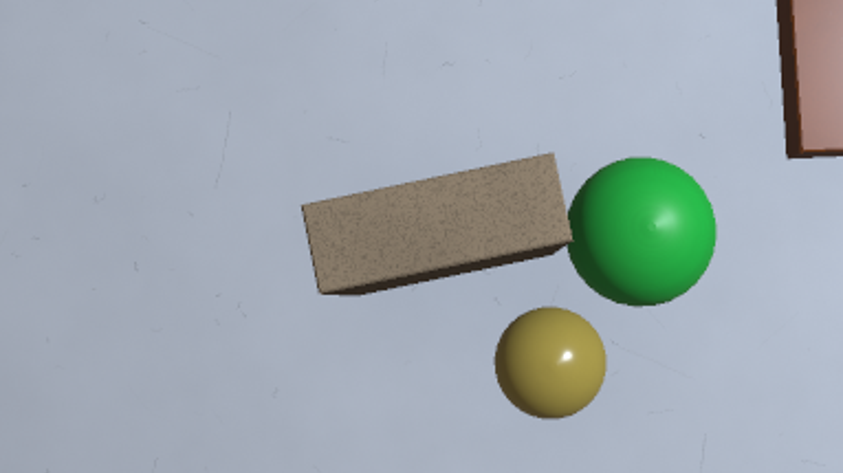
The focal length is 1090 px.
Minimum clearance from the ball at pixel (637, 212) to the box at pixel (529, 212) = 0.004 m
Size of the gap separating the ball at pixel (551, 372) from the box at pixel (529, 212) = 0.019 m
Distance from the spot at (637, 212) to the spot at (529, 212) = 0.061 m
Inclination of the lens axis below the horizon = 85 degrees
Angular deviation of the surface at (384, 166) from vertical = 90 degrees
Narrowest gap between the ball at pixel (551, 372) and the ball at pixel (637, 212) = 0.011 m
